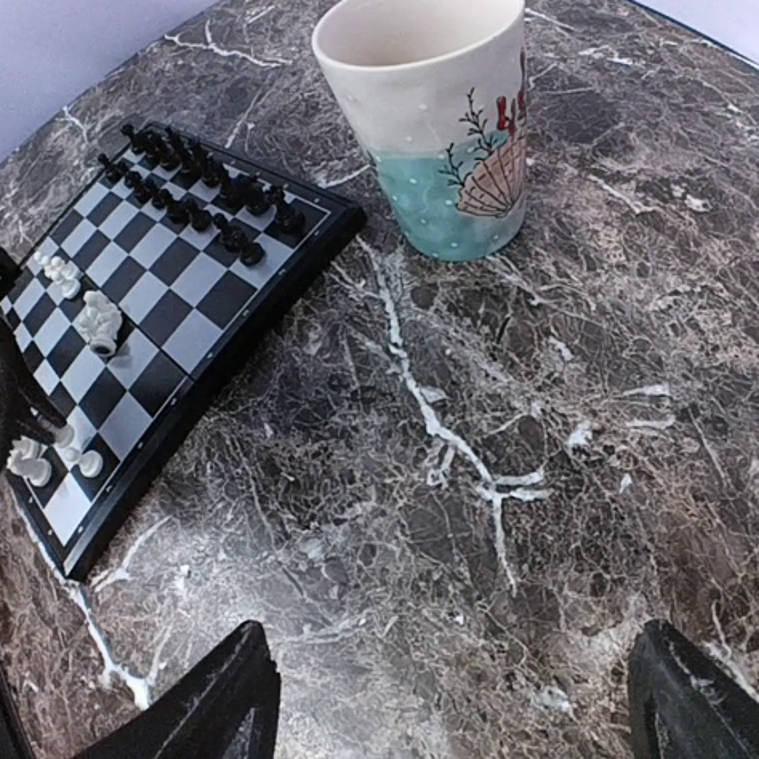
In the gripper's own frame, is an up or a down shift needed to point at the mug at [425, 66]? You'd move up.
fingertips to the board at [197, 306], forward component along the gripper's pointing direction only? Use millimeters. 231 millimeters or so.
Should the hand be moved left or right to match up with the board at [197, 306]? Left, that's it.
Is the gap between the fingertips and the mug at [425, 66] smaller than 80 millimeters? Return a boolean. False
